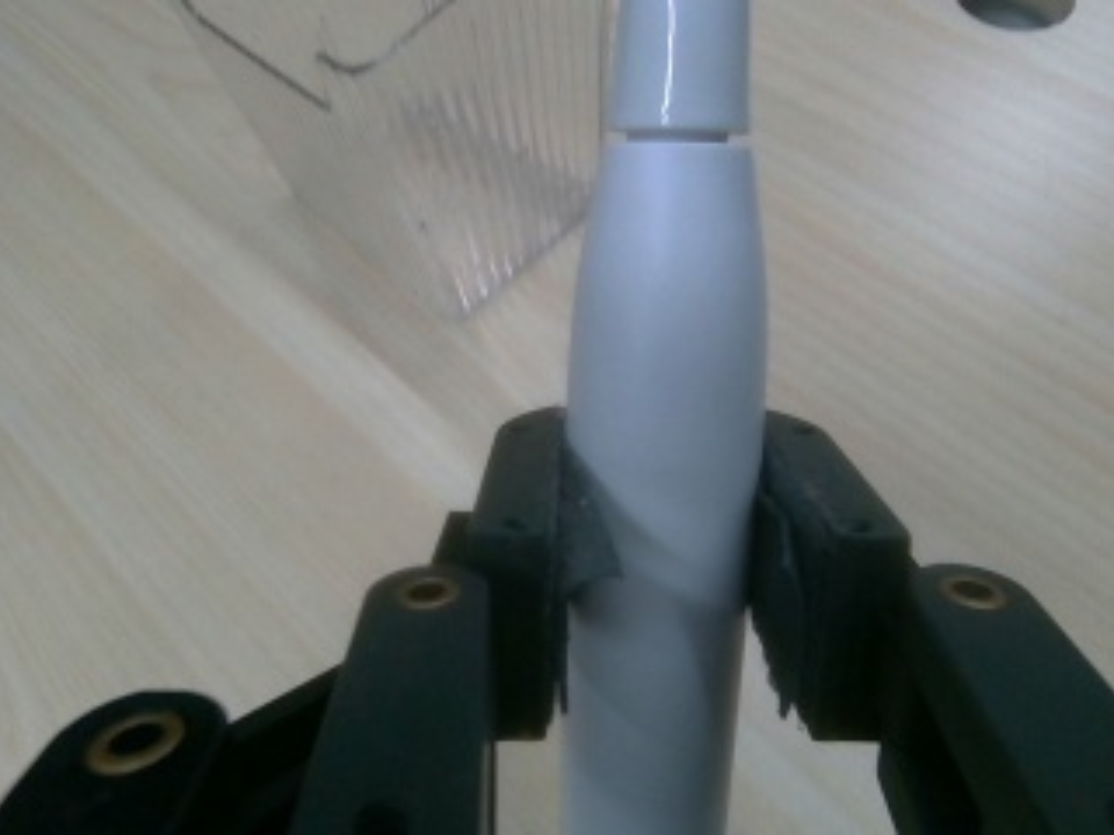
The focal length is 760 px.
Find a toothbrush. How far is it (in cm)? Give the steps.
Pixel: (663, 419)
Edge pixels: (568, 416), (760, 418)
Size in the image = sqrt((760 - 568)^2 + (418 - 416)^2) = 192 px
True size ≈ 2.2 cm
Depth = focal length * true size / size in the image = 760 * 2.2 / 192 = 8.7 cm
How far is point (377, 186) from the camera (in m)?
0.210
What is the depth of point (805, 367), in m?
0.245
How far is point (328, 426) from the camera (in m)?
0.249
